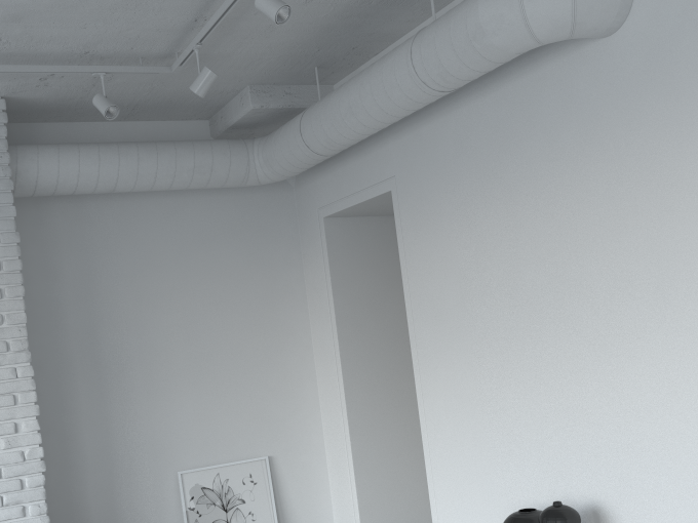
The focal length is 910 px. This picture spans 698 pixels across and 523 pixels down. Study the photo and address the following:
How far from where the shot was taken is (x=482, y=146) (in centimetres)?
446

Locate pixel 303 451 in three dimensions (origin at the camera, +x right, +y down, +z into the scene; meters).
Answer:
(-0.32, 1.33, 6.28)

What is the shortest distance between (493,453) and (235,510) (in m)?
2.15

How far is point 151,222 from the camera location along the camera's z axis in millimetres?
6008

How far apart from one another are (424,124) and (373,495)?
2569 mm

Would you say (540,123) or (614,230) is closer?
(614,230)

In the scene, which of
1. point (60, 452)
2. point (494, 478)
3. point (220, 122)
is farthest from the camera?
point (220, 122)

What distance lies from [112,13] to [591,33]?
6.85 feet

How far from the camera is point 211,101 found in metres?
5.81

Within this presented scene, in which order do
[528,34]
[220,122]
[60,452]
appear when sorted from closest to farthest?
[528,34] < [60,452] < [220,122]

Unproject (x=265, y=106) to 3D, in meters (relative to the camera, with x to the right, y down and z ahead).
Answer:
(-0.52, -0.95, 5.62)

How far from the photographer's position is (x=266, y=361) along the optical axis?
20.5 ft

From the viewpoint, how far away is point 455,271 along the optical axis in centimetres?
475

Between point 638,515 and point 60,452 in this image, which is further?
point 60,452

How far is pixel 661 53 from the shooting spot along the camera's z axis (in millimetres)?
3444

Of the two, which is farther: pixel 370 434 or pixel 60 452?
pixel 370 434

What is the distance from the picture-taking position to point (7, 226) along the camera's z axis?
5034mm

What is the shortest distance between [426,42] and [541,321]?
1340mm

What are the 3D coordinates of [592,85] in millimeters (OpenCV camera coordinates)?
(980, -707, 3772)

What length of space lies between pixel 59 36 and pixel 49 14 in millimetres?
283

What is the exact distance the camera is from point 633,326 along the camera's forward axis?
365 cm

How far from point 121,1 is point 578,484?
292 cm

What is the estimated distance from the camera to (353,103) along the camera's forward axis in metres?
4.68
